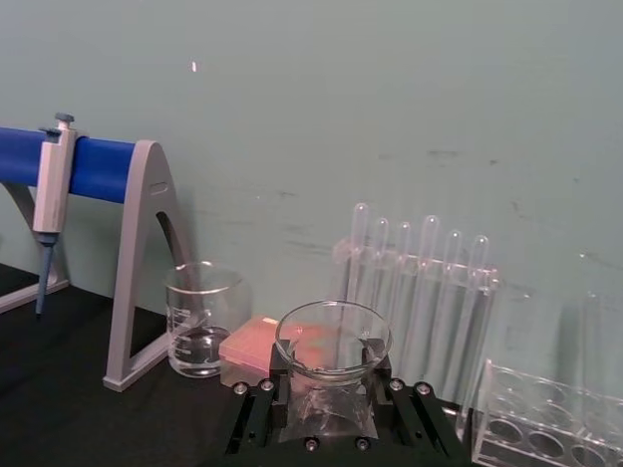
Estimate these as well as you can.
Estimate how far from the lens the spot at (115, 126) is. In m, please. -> That's 0.547 m.
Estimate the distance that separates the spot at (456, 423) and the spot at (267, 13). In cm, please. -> About 48.8 cm.
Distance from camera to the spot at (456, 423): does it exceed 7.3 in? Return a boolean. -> True
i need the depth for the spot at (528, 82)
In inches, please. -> 13.7 in.
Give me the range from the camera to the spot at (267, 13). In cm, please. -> Roughly 42.0 cm.
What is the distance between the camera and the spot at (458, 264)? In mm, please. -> Its depth is about 401 mm.
